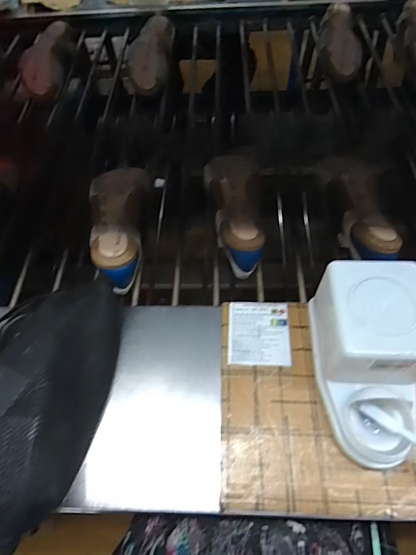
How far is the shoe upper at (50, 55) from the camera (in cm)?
89.4
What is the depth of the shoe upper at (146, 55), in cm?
86.6
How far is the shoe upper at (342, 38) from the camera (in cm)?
86.4
